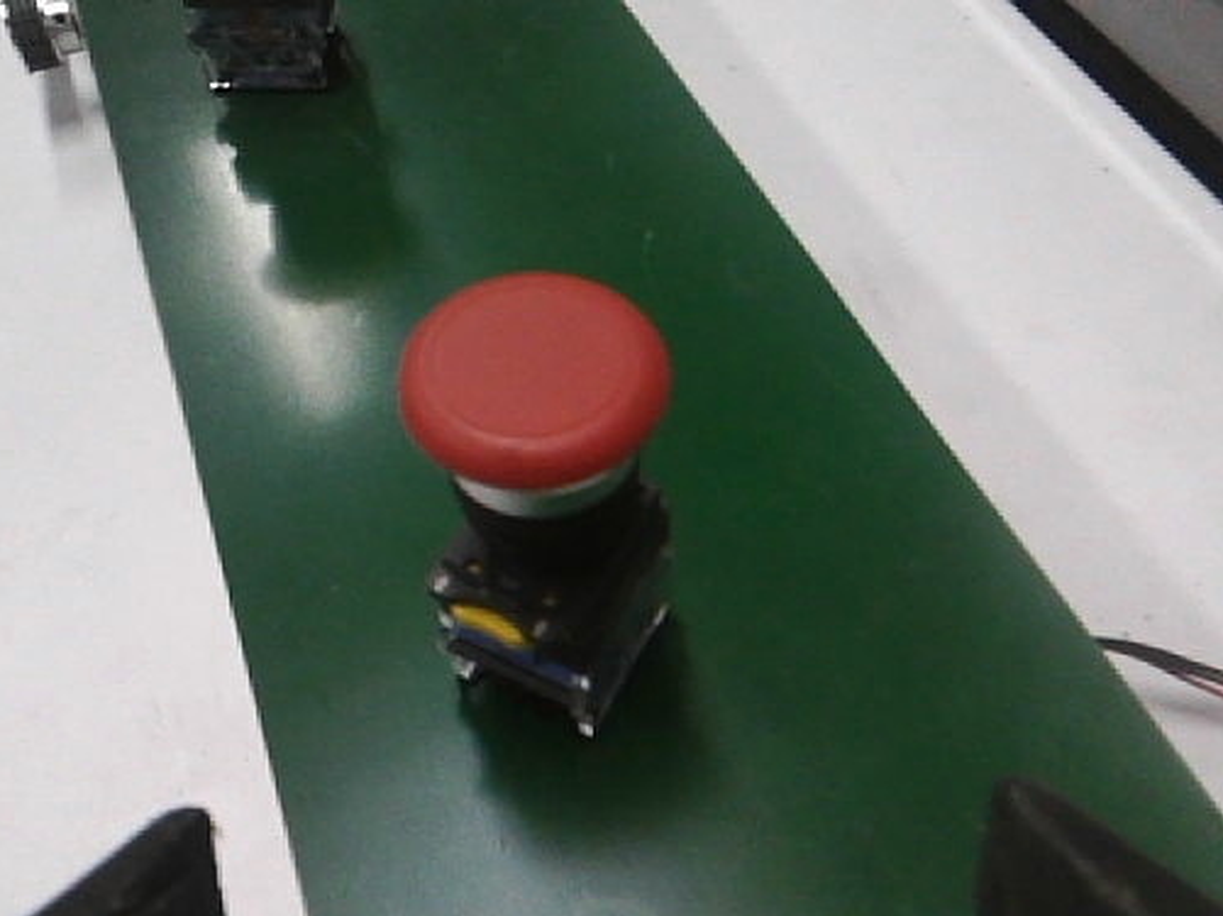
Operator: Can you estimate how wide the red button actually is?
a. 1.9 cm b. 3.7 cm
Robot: b
